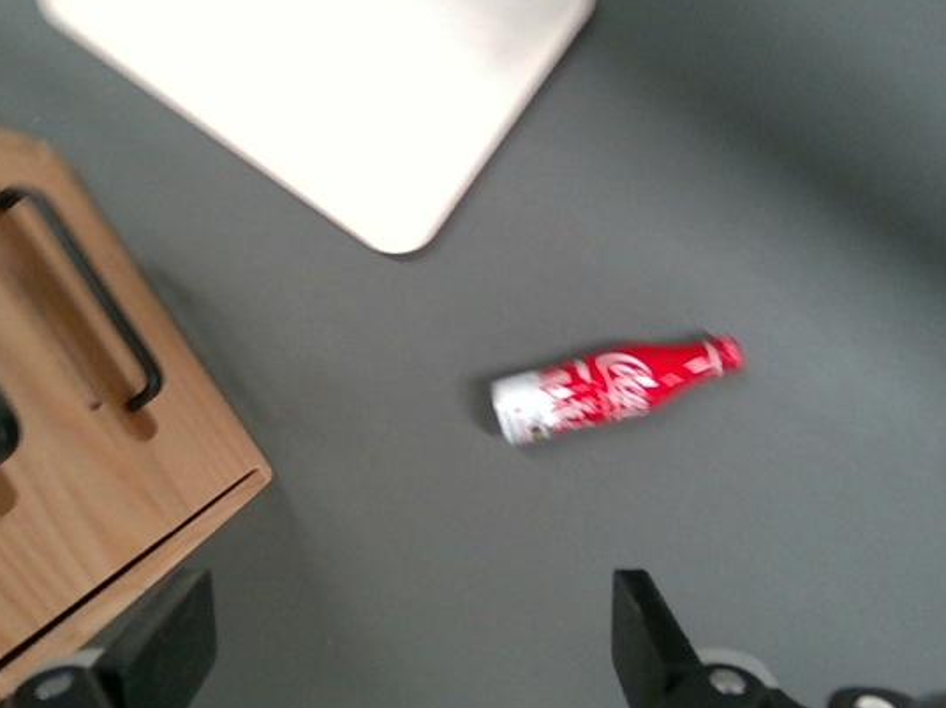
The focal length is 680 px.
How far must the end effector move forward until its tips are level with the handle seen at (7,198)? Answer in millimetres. roughly 311 mm
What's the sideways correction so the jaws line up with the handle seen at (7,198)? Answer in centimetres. left 28.6 cm
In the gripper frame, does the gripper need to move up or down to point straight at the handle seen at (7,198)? up
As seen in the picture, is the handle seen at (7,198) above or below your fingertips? above
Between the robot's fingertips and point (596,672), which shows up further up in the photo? the robot's fingertips
